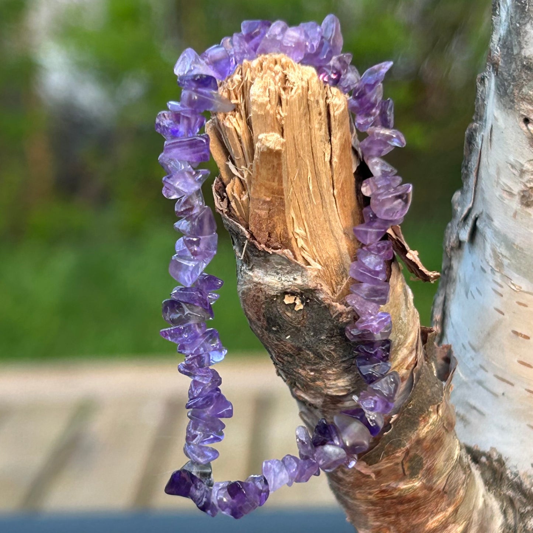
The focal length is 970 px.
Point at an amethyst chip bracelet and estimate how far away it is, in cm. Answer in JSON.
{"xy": [204, 250], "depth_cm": 16.8}
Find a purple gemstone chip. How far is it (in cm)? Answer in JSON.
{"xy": [178, 123], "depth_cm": 16.5}
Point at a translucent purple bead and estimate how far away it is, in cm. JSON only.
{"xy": [206, 101], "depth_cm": 15.6}
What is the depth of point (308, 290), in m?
0.154
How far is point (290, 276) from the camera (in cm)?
15.4
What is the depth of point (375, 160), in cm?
16.1
